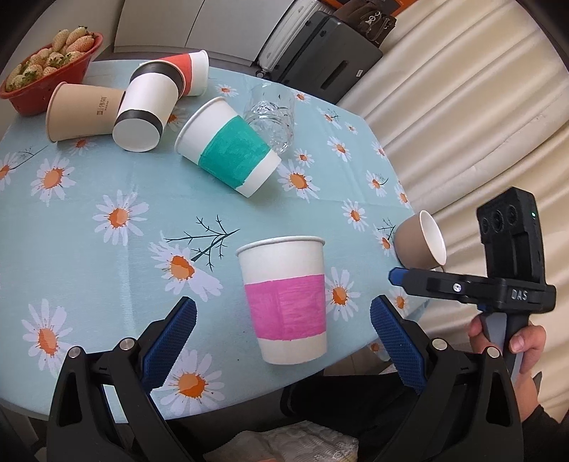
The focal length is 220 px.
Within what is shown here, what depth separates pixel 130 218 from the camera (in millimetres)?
162

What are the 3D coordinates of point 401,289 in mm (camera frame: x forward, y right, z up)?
(320, 189, -85)

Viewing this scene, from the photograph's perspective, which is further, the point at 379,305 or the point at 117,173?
the point at 117,173

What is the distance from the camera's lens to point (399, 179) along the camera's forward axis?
3.119 feet

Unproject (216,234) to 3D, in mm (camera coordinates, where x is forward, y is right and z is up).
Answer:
(203, -66, 3)

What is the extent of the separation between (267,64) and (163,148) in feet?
4.472

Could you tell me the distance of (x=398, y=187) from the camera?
0.470 metres

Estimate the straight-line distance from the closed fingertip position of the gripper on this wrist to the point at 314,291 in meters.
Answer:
0.029

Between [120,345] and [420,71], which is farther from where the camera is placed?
[420,71]

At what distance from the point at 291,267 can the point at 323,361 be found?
0.132m

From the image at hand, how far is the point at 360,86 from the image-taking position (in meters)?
0.983

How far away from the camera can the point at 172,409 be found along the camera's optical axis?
0.385ft

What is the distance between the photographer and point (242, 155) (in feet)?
0.613

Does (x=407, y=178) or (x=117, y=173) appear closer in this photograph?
(x=117, y=173)

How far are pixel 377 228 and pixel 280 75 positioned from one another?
3.824 feet

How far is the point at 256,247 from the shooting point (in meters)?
0.146

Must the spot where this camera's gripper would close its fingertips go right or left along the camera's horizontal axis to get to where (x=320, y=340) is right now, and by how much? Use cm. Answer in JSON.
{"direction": "right", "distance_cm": 2.6}

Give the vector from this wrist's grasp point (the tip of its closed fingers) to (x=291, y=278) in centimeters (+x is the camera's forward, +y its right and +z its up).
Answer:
(1.3, 0.4, 0.8)

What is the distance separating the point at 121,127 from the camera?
14.6 centimetres

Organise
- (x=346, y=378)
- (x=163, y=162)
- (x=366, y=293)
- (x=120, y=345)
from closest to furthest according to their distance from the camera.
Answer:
1. (x=120, y=345)
2. (x=163, y=162)
3. (x=366, y=293)
4. (x=346, y=378)

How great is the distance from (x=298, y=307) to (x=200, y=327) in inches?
3.37

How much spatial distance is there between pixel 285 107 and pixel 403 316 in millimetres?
348

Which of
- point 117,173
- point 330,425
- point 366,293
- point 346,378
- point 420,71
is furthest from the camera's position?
point 420,71

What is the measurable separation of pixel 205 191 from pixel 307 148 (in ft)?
0.640

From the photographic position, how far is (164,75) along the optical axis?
0.160 metres

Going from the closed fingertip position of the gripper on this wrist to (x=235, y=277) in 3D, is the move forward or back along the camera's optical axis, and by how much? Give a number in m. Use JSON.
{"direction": "forward", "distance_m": 0.066}

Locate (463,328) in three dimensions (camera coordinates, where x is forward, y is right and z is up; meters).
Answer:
(0.607, 0.704, -0.360)
